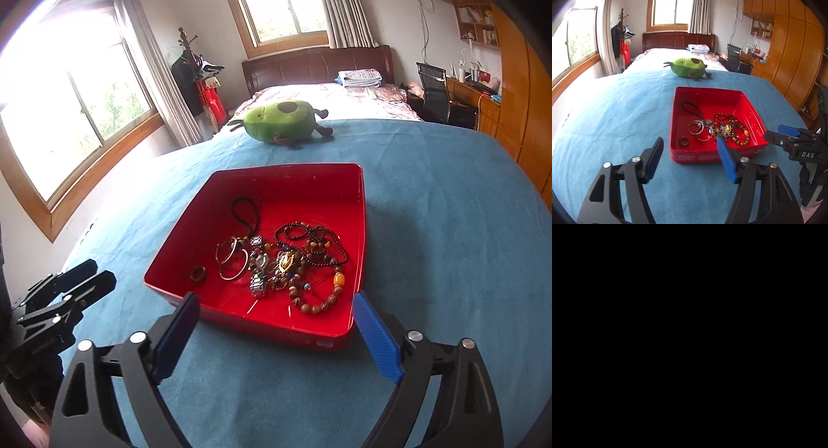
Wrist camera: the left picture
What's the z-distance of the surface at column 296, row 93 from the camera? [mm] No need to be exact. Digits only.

1810

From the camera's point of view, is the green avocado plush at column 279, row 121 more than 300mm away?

Yes

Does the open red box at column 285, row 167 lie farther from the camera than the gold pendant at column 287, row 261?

Yes

